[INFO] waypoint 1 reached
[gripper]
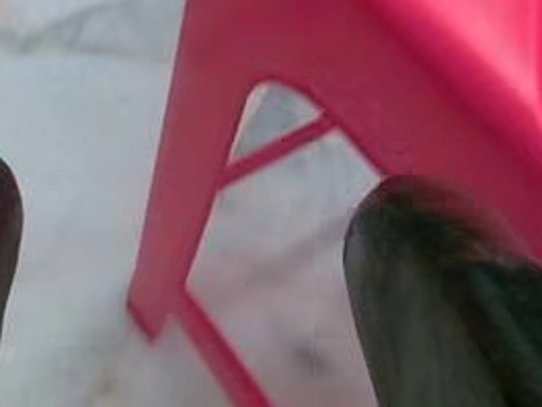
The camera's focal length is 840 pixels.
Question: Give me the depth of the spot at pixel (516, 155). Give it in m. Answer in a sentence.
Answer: The distance from the camera to the spot at pixel (516, 155) is 0.216 metres.

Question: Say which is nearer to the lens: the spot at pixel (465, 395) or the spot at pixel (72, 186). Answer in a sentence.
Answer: In the depth comparison of the spot at pixel (465, 395) and the spot at pixel (72, 186), the closer one is the spot at pixel (465, 395).

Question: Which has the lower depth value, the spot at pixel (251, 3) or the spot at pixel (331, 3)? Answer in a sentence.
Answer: Of the spot at pixel (251, 3) and the spot at pixel (331, 3), the one in front from the camera's view is the spot at pixel (331, 3).

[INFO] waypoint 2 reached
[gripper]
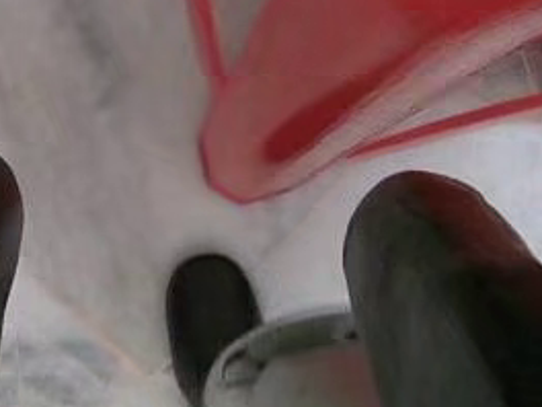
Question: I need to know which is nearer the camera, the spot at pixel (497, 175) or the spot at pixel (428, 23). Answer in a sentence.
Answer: Checking the spot at pixel (497, 175) against the spot at pixel (428, 23), the one with less depth is the spot at pixel (428, 23).

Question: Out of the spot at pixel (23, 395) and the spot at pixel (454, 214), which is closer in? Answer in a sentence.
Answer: Of the spot at pixel (23, 395) and the spot at pixel (454, 214), nearest the camera position is the spot at pixel (454, 214).

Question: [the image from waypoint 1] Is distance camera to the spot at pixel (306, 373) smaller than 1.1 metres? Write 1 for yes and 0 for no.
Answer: 1

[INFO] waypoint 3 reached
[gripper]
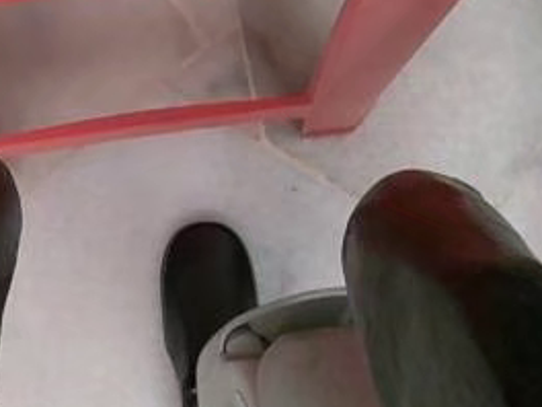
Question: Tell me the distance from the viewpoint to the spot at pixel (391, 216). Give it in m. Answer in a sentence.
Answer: Along the camera's viewing axis, the spot at pixel (391, 216) is 0.101 metres out.

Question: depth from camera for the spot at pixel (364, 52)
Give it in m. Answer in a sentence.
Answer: The distance between the camera and the spot at pixel (364, 52) comes out to 0.401 metres.

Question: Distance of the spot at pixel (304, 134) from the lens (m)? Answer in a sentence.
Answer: The camera is separated from the spot at pixel (304, 134) by 0.626 metres.

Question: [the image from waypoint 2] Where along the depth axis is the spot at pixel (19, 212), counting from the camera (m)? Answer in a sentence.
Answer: Seen from the camera, the spot at pixel (19, 212) lies at a depth of 0.101 metres.

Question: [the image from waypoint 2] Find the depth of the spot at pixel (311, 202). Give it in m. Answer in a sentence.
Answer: Along the camera's viewing axis, the spot at pixel (311, 202) is 0.651 metres out.

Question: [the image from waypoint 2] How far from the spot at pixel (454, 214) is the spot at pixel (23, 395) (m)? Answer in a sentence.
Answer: The estimated distance from the spot at pixel (454, 214) to the spot at pixel (23, 395) is 0.579 metres.

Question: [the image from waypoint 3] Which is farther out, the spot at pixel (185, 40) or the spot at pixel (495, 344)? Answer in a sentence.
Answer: Between the spot at pixel (185, 40) and the spot at pixel (495, 344), the greater distance from the camera belongs to the spot at pixel (185, 40).

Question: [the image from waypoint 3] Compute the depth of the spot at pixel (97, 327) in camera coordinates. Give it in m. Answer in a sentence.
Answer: The spot at pixel (97, 327) is at a depth of 0.627 metres.

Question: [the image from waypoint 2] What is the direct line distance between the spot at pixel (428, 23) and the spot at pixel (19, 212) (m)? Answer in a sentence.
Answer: The Euclidean distance from the spot at pixel (428, 23) to the spot at pixel (19, 212) measures 0.168 metres.

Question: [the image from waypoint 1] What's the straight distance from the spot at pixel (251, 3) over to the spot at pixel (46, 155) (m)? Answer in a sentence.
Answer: The 3D distance between the spot at pixel (251, 3) and the spot at pixel (46, 155) comes to 0.473 metres.

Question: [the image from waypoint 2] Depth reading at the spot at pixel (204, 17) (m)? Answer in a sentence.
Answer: Measured from the camera, the spot at pixel (204, 17) is 0.535 metres away.

